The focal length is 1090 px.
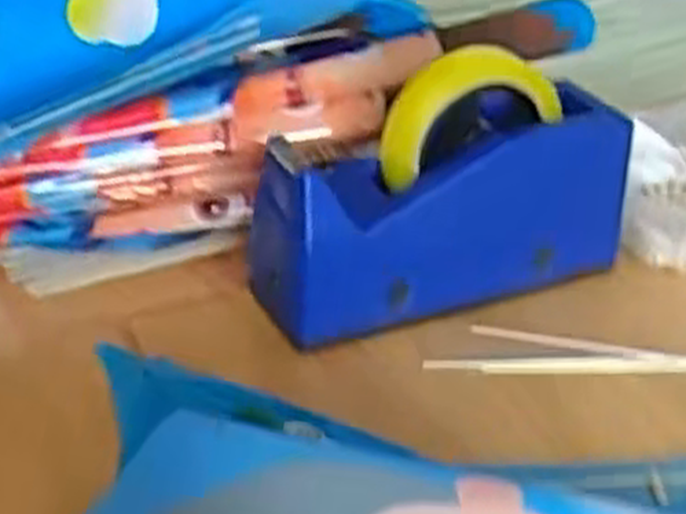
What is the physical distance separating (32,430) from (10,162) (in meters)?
0.154

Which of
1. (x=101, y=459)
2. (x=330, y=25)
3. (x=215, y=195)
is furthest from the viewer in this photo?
(x=330, y=25)

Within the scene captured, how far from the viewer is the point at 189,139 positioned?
2.061 feet

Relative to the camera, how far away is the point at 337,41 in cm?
70.3

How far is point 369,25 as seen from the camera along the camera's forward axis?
70.8 centimetres

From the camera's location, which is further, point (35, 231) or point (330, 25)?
point (330, 25)

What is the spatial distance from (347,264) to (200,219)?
0.127 meters

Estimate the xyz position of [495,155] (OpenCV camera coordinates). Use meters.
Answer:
(0.075, -0.049, 0.537)

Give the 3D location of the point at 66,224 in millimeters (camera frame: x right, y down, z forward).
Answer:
(-160, -18, 644)

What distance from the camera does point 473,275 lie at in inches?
22.70

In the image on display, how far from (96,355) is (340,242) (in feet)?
0.447

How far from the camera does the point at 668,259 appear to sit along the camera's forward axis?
2.015 ft

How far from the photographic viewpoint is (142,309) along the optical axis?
0.604m

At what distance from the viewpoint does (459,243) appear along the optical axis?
1.847 feet

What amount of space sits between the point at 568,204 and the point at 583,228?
0.021 metres

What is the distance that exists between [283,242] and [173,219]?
0.382ft

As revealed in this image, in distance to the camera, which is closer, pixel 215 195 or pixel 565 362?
pixel 565 362

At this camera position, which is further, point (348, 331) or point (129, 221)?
point (129, 221)

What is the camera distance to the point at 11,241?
2.112ft

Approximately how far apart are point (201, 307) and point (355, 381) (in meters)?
0.108

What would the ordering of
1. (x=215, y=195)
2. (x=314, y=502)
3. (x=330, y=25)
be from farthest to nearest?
(x=330, y=25), (x=215, y=195), (x=314, y=502)

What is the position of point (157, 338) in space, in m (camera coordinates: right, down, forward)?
(-0.100, 0.045, 0.591)

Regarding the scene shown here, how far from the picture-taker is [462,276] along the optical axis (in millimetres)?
574
